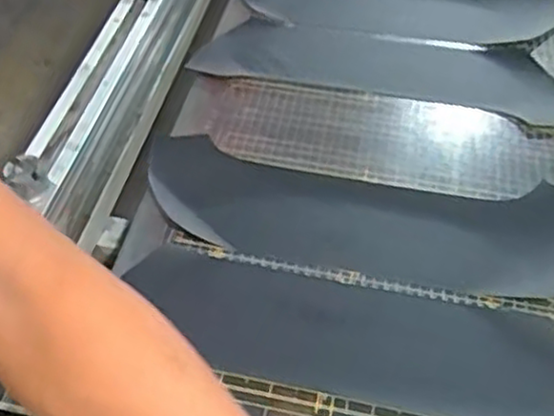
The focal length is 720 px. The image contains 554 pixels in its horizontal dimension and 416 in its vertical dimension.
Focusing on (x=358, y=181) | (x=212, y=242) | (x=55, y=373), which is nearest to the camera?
(x=55, y=373)

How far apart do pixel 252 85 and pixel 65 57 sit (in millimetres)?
1325

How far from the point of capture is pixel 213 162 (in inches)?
28.42

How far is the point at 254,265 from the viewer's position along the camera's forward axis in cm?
64.7

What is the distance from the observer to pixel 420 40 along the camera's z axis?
927mm

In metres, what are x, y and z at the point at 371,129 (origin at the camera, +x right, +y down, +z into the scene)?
(0.101, -0.085, 0.791)

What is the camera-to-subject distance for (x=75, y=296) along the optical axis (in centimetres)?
32.1

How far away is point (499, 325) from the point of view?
0.621 meters

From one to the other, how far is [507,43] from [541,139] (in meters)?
0.182

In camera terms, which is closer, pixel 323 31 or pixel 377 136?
pixel 377 136

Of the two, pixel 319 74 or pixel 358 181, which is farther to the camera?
pixel 319 74

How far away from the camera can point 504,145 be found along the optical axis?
2.570 feet

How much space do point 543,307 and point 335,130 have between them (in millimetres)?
281

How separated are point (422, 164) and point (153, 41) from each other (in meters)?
0.362

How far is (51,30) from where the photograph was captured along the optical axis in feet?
6.522

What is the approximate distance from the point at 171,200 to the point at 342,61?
31.6 centimetres

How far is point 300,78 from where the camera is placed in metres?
0.837

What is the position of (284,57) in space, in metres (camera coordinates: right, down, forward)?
(0.008, -0.180, 0.868)

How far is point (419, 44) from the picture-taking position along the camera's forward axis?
3.016ft

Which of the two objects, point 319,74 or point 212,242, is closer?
point 212,242

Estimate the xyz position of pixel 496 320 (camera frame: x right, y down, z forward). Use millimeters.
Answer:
(185, 96, 625)

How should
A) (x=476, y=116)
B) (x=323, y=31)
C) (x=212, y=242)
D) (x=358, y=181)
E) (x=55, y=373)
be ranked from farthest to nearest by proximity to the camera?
(x=323, y=31) → (x=476, y=116) → (x=358, y=181) → (x=212, y=242) → (x=55, y=373)

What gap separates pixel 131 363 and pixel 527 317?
1.350 ft
